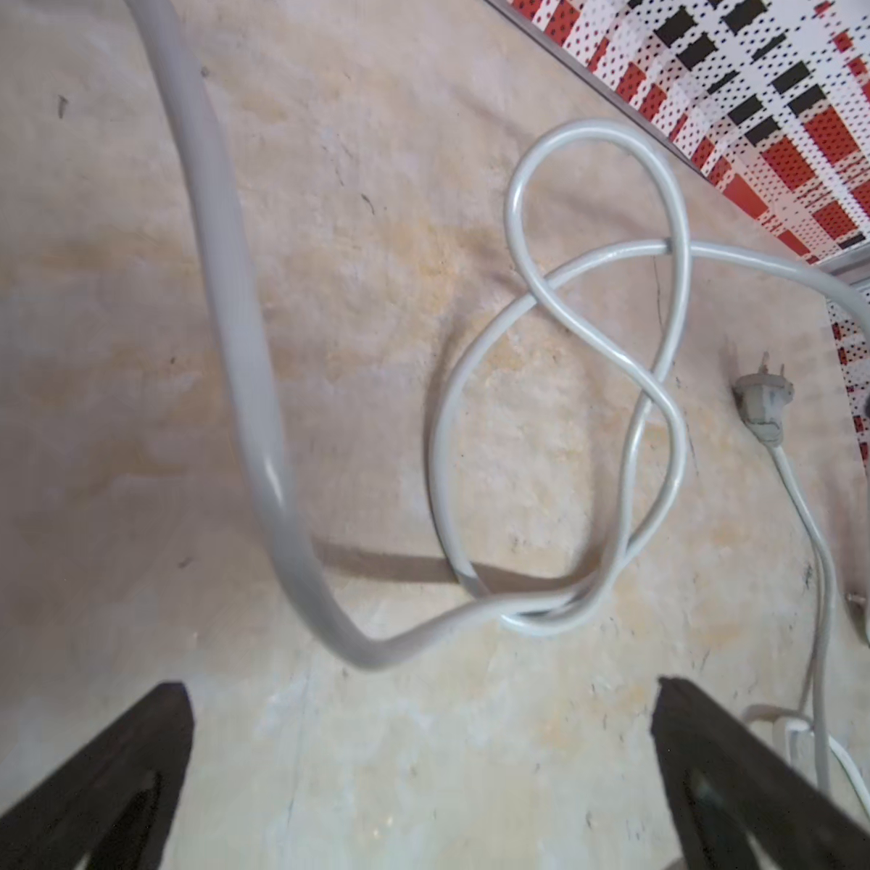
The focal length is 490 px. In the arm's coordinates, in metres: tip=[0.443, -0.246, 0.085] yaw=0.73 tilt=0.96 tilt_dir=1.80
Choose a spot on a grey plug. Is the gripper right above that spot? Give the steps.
Grey plug: pixel (763, 391)
Spot straight below the gripper: (296, 672)
Error right in the image ≈ 0.317 m
Error up in the image ≈ 0.152 m
Image right, in the arm's axes = (cos(yaw), sin(yaw)) = (cos(0.73), sin(0.73)) = (0.745, 0.667)
Image up, in the arm's axes = (-sin(yaw), cos(yaw)) = (-0.667, 0.745)
Move = error right × image right + error up × image up = 0.317 × (0.745, 0.667) + 0.152 × (-0.667, 0.745) = (0.135, 0.325) m
New position = tip + move = (0.443, -0.246) + (0.135, 0.325) = (0.578, 0.079) m
Length of the move = √(0.135² + 0.325²) = 0.352 m
Lined up (within 0.02 m)? 0.352 ≥ 0.02, so no
